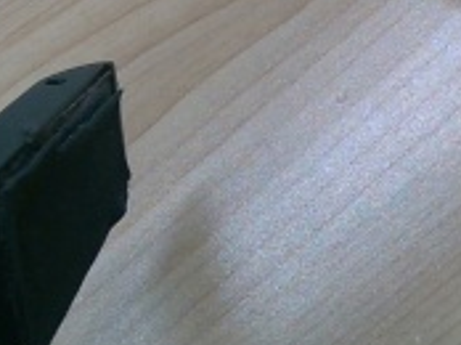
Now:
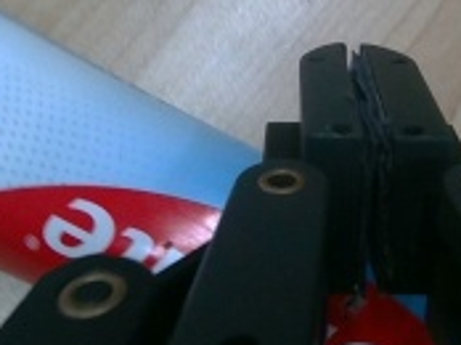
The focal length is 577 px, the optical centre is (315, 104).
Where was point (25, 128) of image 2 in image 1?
out of view
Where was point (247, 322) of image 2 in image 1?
on the gripper
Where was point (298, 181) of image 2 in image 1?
on the gripper
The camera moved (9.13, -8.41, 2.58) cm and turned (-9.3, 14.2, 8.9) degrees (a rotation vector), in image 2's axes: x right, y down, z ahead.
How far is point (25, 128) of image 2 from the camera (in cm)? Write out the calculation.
Same point in image 1: out of view, so can't triangulate
Depth ≈ 9.7 cm
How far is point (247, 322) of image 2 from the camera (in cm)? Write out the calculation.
Same point in image 1: it moves with the camera, so can't triangulate
Depth ≈ 5.4 cm
